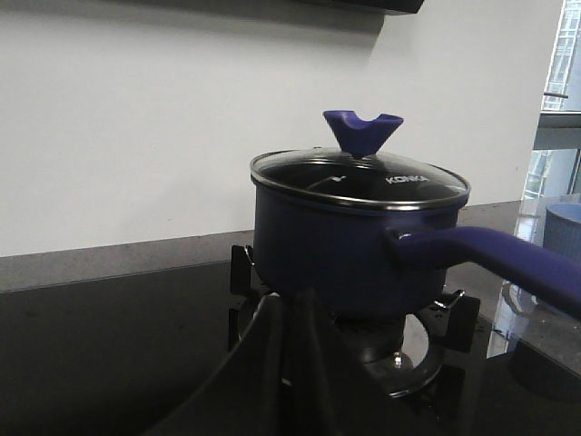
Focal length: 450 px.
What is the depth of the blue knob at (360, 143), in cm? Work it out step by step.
True span ~ 3.0 cm
Opposite edges: (359, 157), (362, 119)
Span in pixels = sqrt((362 - 359)**2 + (157 - 119)**2) = 38 px
Depth = focal length * true span / span in pixels = 450 * 3.0 / 38 = 35.5 cm
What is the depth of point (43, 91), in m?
0.47
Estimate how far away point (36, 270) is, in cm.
47.8
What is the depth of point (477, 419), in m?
0.32
